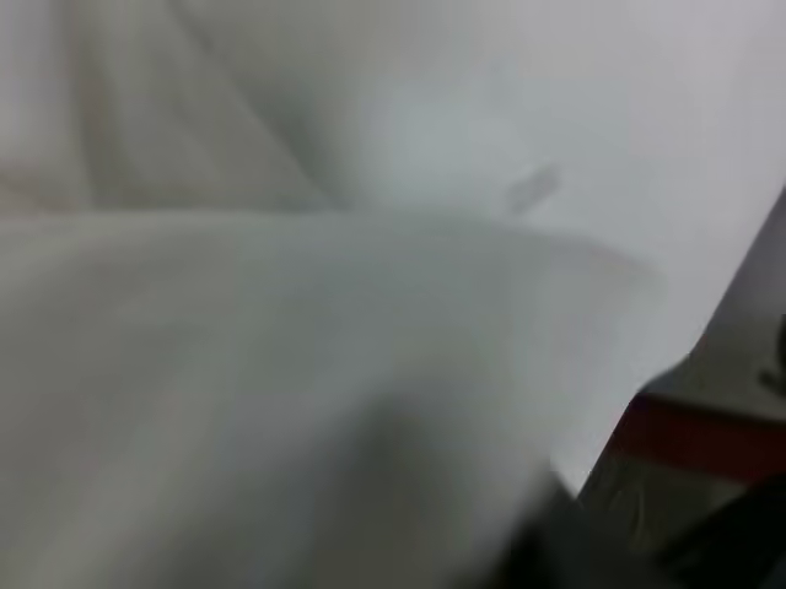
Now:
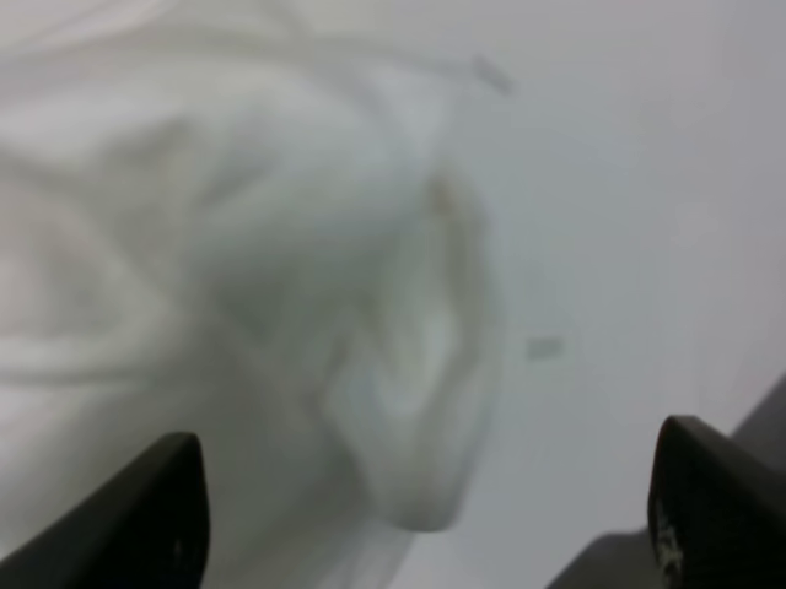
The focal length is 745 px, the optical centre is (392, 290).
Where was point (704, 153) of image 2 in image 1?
out of view
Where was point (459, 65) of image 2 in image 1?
out of view
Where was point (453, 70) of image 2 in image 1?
out of view
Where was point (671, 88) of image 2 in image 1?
out of view
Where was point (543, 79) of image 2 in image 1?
out of view
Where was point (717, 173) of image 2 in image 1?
out of view
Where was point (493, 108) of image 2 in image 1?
out of view
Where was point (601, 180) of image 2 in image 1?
out of view
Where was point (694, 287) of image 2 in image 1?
out of view
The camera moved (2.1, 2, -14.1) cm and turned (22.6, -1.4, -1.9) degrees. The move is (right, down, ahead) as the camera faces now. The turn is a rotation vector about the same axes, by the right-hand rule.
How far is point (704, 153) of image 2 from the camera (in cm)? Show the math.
In image 1: out of view, so can't triangulate
Estimated depth: about 46.8 cm
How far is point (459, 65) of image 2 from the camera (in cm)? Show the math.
In image 1: out of view, so can't triangulate
Estimated depth: about 37.2 cm
